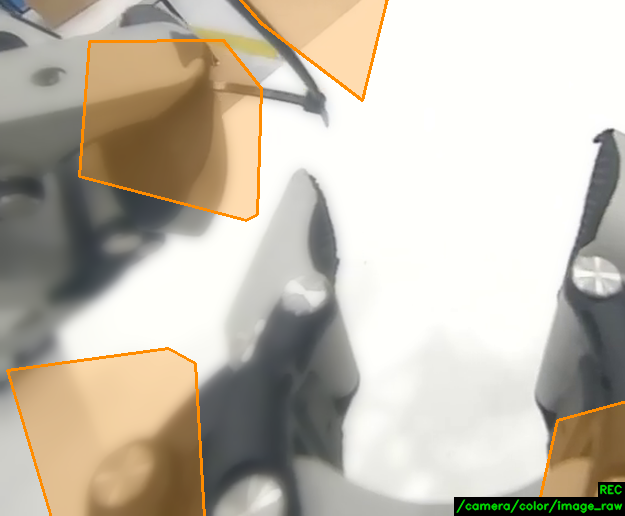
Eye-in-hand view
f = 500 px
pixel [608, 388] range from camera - 64 millimeters
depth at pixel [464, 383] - 270 millimeters
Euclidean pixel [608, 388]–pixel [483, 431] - 205 millimeters
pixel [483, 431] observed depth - 252 millimeters
